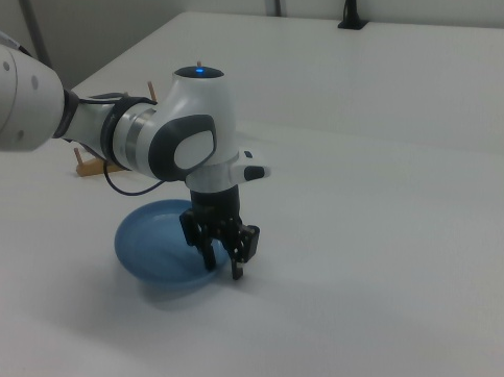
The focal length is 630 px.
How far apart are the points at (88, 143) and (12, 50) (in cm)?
24.5
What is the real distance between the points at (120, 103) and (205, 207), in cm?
20.1
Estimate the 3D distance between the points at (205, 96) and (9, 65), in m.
0.288
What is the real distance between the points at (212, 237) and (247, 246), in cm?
6.8
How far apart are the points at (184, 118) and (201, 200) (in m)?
0.162
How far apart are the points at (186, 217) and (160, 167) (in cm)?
22.4
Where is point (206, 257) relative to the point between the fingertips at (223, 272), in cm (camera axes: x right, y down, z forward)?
-2.9, -2.5, -0.8
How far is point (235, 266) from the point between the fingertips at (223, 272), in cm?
4.6
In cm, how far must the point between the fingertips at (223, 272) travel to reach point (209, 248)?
4.7
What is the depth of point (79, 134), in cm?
84.4
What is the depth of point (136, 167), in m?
0.835
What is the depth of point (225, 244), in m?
0.986
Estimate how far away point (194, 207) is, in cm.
95.8
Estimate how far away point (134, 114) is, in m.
0.838
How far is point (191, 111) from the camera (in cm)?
84.0
